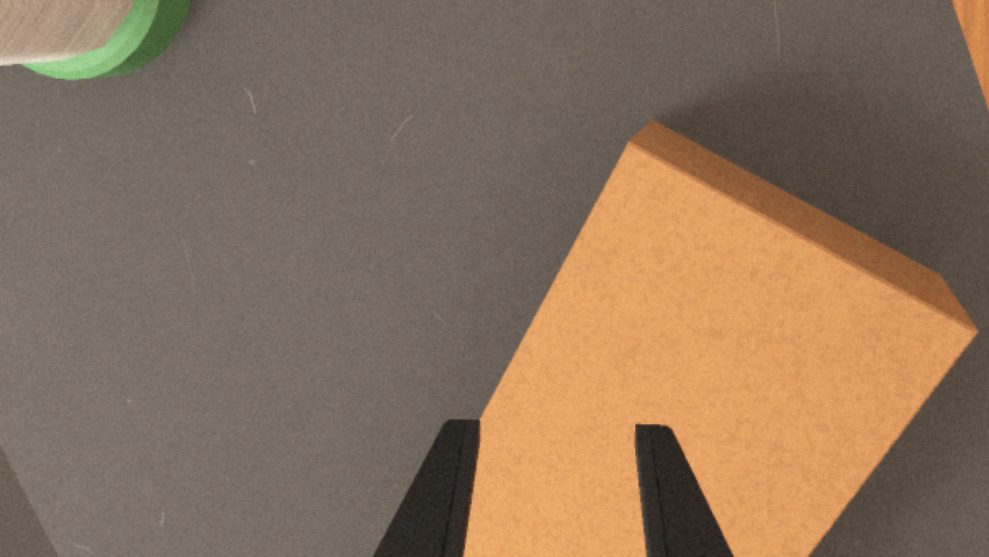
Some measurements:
**Which way should you move, and how far in each direction, so you point directly at the point at (315, 430)?**
Left 98 mm, down 128 mm.

**Would the gripper have to move left or right to meet the box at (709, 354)?**
Right.

**What lateral offset separates the point at (765, 59) from the gripper's fingertips?**
Right 63 mm.

**left or right for the point at (31, 97)**
Left.

**find the forward offset of the box from the fingertips along the tool axis**
88 mm.

